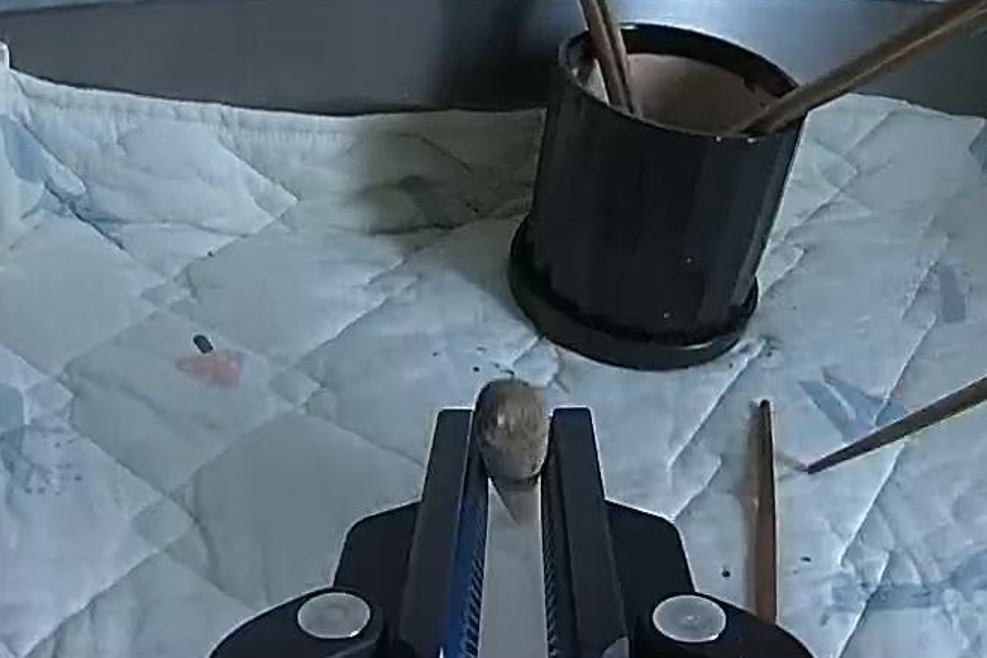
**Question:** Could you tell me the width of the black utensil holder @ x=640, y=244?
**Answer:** About 9.7 cm.

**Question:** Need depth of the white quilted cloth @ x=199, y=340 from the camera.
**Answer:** About 35.4 cm.

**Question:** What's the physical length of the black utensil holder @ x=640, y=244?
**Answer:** About 15.3 cm.

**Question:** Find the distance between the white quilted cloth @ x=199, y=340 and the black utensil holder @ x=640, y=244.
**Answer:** About 18.0 cm.

